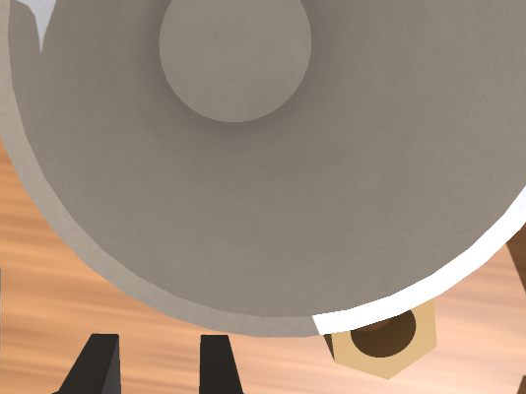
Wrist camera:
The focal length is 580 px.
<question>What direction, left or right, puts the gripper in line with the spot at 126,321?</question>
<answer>It's left for the spot at 126,321.</answer>
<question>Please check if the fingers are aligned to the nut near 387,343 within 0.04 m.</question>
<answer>No.</answer>
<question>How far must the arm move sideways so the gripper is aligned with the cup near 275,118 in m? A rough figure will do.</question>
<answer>Best guess: 0.03 m right.</answer>
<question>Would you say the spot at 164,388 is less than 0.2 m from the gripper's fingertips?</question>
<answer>Yes.</answer>
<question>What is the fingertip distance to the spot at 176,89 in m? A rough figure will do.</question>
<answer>I estimate 0.08 m.</answer>
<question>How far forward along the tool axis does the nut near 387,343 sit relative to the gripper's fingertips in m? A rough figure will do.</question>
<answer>Approximately 0.06 m.</answer>
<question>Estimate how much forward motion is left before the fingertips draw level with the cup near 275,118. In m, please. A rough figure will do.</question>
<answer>The cup near 275,118: 0.05 m.</answer>
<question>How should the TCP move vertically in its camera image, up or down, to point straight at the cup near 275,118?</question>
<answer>Go up to aim at the cup near 275,118.</answer>
